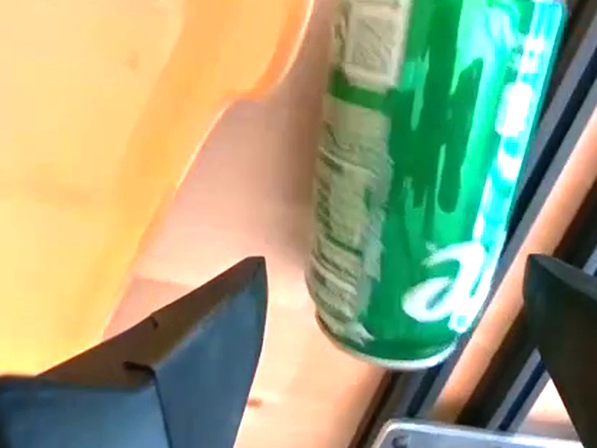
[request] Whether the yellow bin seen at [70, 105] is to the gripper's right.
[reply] no
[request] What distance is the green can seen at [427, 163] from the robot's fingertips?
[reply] 0.030 m
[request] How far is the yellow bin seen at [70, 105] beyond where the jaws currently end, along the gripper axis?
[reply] 0.058 m
